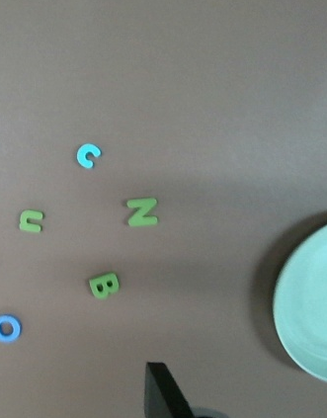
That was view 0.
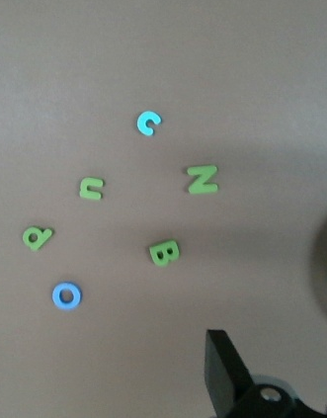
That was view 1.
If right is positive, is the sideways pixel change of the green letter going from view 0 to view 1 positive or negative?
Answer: positive
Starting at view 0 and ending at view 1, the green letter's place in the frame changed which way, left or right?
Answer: right
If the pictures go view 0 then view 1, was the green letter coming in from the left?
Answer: yes
